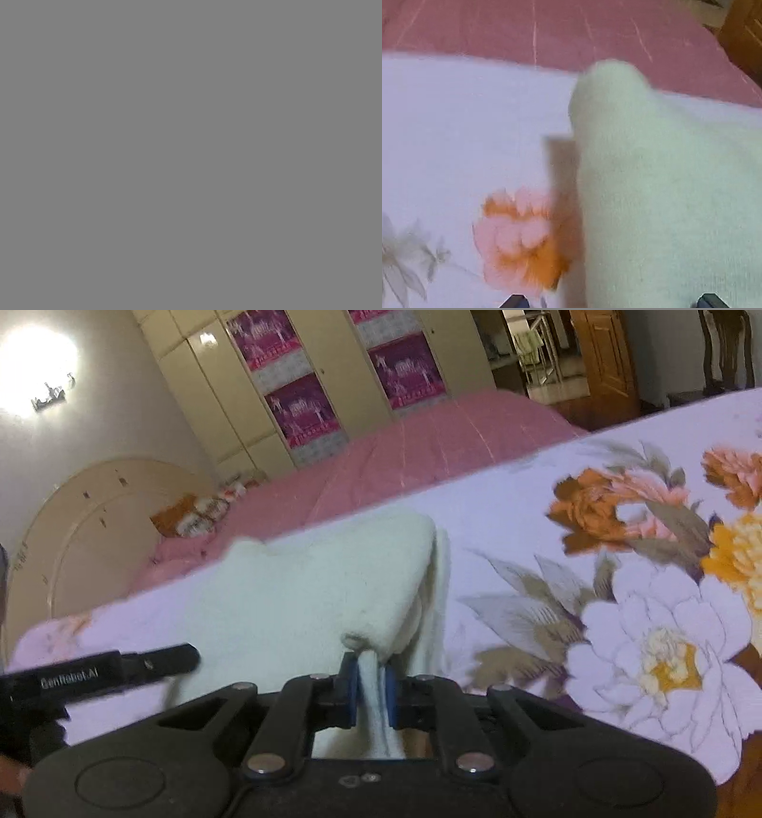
Query: Tell me the distance from the viewpoint to the pink quilt seen at <474, 4>.
Result: 127 cm
Query: Tell me how far into the scene point <708, 81> sits, measured from the camera.
Result: 121 cm
Query: Checking: how far is the pink quilt seen at <474, 4> from point <490, 49>?
Result: 31 cm
Query: How long would a straight line from point <612, 5> to point <572, 21> be?
Result: 27 cm
Query: Find the depth of point <612, 5>.
Result: 151 cm
Query: I need to know which is nearer the camera, point <490, 49> or point <760, 48>.
Result: point <490, 49>
Query: Report the depth value at point <675, 57>.
Result: 128 cm
Query: Tell me how far into the scene point <572, 21> sits, measured from the camera.
Result: 131 cm
